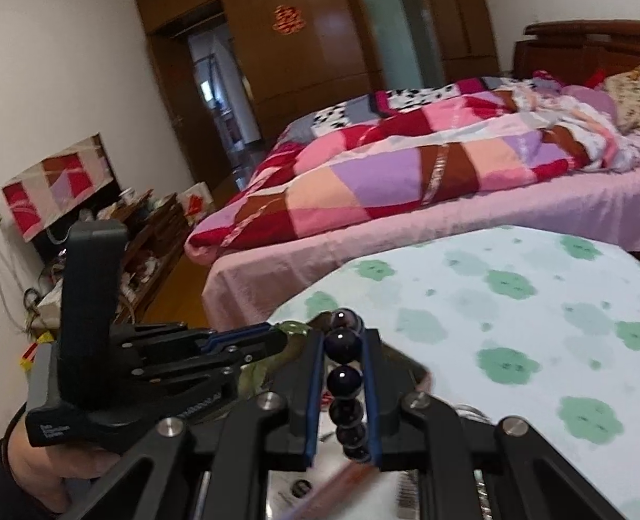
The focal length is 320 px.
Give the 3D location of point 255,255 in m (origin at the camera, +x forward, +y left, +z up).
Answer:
(0.931, 0.188, 0.012)

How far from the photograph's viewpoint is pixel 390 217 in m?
0.877

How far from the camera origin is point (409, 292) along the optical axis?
15.89 inches

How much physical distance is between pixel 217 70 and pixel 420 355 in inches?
182.35

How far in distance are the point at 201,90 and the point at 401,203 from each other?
385.8cm

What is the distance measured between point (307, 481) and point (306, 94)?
10.909ft

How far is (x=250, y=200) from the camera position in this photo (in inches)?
41.51

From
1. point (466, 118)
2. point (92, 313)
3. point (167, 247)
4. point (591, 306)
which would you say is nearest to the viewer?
point (92, 313)

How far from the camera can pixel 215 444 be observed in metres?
0.066

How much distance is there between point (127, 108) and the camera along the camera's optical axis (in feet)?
7.458

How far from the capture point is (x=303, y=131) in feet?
5.656

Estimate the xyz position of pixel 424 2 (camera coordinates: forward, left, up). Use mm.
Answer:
(2221, -957, 2468)

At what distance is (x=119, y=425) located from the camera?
0.350 feet

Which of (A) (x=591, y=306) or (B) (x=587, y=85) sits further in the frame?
(B) (x=587, y=85)

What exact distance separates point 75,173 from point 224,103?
3007 mm

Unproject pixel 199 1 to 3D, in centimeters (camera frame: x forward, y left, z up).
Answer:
(237.4, 131.0, 268.2)

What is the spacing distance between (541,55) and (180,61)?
3762 mm

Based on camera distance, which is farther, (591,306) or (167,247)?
(167,247)

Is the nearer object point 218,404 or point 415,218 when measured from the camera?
point 218,404

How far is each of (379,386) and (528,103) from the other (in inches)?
62.56

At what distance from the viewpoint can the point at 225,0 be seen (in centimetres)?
238.3

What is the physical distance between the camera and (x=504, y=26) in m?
2.144

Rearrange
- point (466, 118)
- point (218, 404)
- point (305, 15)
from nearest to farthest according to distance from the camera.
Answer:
1. point (218, 404)
2. point (466, 118)
3. point (305, 15)
